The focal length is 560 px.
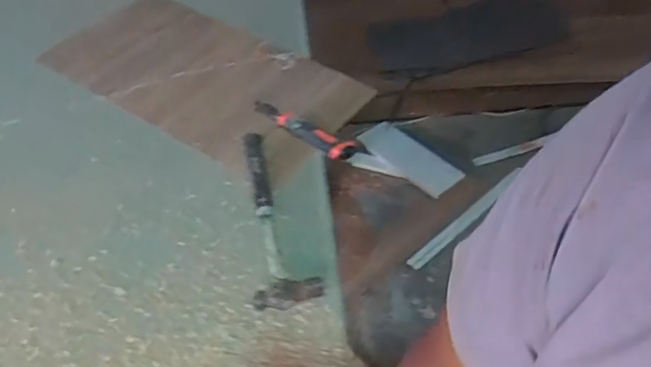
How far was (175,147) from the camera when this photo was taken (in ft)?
2.948

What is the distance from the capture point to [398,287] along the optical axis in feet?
5.534

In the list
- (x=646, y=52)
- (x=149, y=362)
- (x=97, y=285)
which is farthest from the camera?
(x=646, y=52)

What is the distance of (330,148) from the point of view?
0.887m

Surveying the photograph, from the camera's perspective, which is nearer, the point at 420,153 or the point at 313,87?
the point at 313,87

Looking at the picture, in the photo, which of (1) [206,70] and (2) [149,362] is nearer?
(2) [149,362]

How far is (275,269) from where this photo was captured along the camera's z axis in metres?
0.728

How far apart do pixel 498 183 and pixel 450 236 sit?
356 mm

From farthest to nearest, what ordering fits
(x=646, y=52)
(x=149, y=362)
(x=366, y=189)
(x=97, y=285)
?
1. (x=646, y=52)
2. (x=366, y=189)
3. (x=97, y=285)
4. (x=149, y=362)

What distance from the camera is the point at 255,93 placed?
1011 millimetres

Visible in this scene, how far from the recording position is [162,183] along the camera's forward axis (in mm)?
853

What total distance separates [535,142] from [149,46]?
1.564m

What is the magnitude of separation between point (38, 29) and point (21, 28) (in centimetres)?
4.2

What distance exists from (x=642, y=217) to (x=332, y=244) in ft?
1.896

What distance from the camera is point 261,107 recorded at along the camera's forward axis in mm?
963

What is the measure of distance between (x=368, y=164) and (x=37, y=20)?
3.762 ft

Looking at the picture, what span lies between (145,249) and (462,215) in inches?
52.02

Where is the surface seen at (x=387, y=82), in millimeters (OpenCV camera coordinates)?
(229, -376, 2083)

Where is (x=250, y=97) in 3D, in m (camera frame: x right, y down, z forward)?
(-0.134, -0.153, 0.997)

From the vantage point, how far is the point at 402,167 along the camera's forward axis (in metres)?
2.070

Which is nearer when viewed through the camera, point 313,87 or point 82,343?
point 82,343

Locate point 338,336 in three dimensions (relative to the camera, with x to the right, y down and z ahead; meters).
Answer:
(0.016, 0.191, 0.700)

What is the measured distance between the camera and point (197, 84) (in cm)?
101.5
